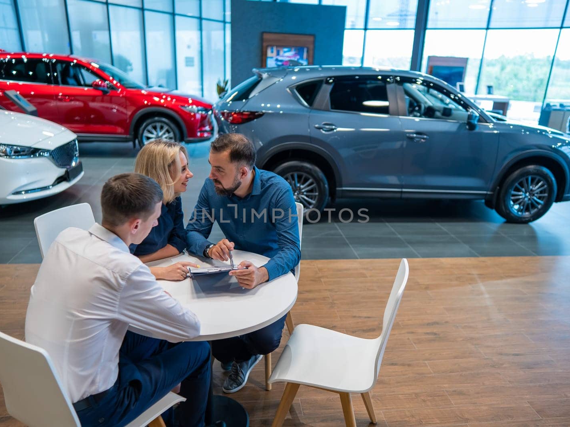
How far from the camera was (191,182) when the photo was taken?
5.78m

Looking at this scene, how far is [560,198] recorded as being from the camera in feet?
15.9

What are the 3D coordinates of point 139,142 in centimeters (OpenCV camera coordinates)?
(-235, -115, 683)

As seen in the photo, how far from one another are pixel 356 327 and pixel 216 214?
1.26 metres

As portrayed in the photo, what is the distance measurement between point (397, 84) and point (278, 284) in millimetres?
3198

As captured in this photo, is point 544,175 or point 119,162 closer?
point 544,175

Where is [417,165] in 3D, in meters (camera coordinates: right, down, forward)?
(1.37, -0.49, 4.46)

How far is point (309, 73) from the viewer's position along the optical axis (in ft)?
14.3

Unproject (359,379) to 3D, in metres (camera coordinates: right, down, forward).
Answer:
(0.31, 0.69, 1.79)

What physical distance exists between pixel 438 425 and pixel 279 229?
1267mm

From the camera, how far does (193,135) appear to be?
22.6 ft

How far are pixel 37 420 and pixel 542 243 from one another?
181 inches

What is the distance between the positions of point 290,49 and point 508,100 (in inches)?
195

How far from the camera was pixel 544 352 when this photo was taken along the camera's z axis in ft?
8.99

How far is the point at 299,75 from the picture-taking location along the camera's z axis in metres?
4.35

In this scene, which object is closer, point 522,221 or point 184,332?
point 184,332

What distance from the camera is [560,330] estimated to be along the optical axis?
298cm

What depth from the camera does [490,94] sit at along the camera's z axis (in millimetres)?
10692

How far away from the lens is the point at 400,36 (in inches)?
478

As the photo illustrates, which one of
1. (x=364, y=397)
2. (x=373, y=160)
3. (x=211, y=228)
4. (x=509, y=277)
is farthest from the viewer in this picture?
(x=373, y=160)

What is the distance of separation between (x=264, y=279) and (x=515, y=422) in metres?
1.50

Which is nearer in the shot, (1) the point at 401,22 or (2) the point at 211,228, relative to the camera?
(2) the point at 211,228

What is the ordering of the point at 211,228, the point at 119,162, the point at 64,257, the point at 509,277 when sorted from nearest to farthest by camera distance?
the point at 64,257
the point at 211,228
the point at 509,277
the point at 119,162
